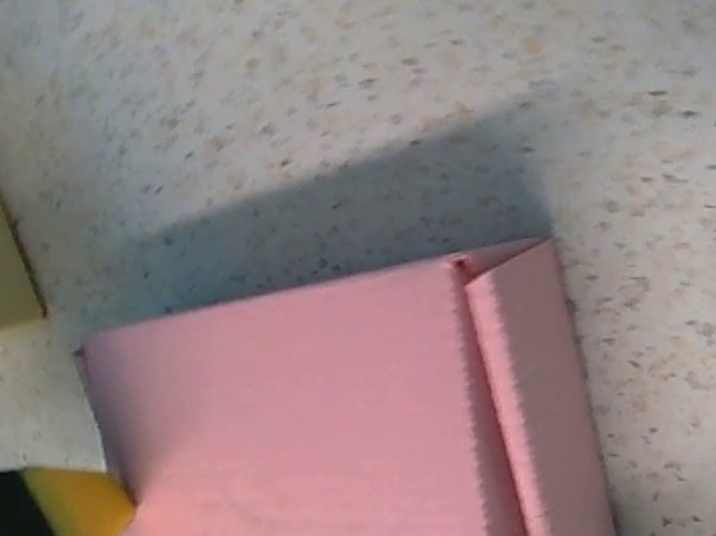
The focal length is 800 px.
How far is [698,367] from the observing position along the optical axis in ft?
0.601

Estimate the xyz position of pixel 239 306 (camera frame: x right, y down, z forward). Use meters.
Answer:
(-0.030, 0.010, 0.207)

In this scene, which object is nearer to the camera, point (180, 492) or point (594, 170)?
point (594, 170)

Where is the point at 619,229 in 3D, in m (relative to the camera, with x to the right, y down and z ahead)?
(0.062, -0.009, 0.188)

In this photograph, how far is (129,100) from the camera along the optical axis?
0.920ft

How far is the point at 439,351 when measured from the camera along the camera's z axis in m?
0.172

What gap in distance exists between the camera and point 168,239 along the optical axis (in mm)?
285

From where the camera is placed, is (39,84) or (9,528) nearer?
(9,528)

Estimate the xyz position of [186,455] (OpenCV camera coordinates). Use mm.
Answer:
(-49, 53, 226)

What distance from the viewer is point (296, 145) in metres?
0.242

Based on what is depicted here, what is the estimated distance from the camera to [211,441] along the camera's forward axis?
21.8cm

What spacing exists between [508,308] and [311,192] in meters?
0.090

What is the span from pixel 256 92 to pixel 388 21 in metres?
0.051

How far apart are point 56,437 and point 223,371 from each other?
187 millimetres

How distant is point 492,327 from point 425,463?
0.115ft

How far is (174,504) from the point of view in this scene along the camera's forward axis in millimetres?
232

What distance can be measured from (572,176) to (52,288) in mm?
229

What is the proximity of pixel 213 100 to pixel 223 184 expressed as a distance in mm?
26

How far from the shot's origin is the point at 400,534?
181mm

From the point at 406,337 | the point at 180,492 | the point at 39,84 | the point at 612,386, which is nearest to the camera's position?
the point at 406,337

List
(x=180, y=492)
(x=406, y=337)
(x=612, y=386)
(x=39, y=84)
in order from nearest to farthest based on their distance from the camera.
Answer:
(x=406, y=337)
(x=612, y=386)
(x=180, y=492)
(x=39, y=84)

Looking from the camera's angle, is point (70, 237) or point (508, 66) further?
point (70, 237)

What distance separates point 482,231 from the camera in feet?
0.691
